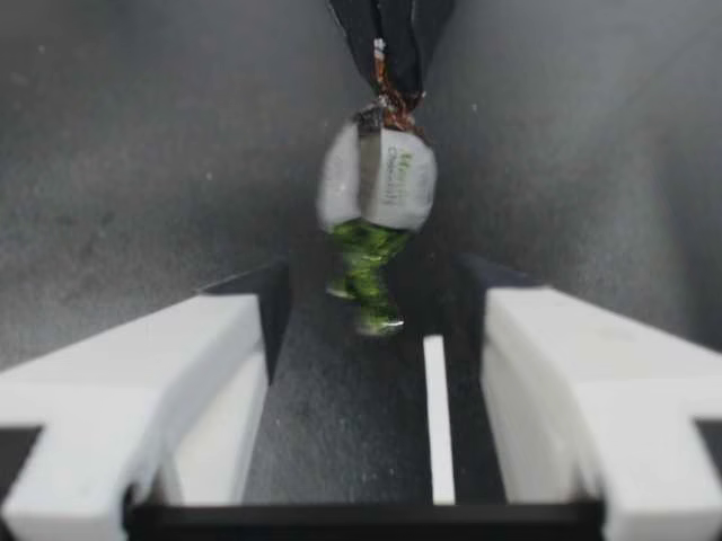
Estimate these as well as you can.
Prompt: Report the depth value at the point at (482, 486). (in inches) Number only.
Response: 12.7

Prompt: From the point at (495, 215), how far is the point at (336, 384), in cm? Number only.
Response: 12.8

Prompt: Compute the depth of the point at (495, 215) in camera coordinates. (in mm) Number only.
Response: 391

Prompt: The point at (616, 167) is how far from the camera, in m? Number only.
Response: 0.399

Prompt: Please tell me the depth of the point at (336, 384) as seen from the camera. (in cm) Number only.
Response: 35.3

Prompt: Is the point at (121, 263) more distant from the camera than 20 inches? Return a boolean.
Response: False

